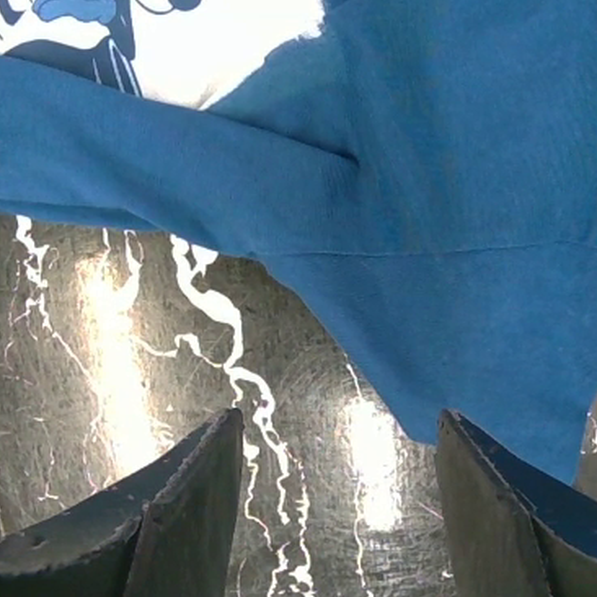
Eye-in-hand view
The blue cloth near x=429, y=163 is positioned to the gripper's right.
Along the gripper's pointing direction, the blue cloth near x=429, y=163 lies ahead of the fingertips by 132 mm.
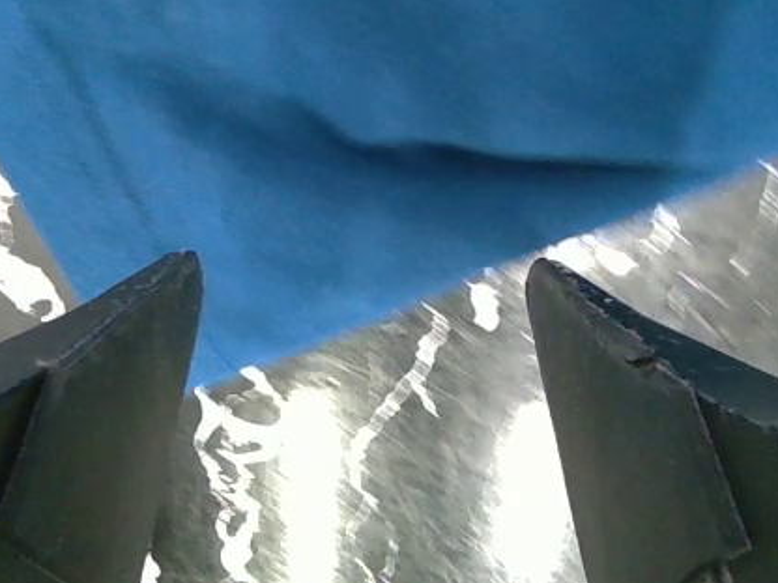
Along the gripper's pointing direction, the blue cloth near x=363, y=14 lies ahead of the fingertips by 46 mm.
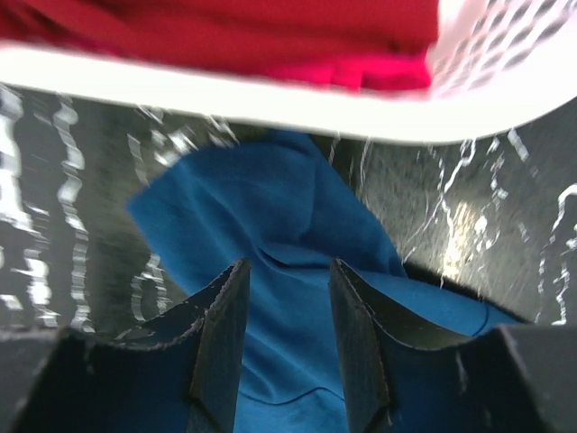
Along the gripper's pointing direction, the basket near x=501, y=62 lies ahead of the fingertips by 29 mm.
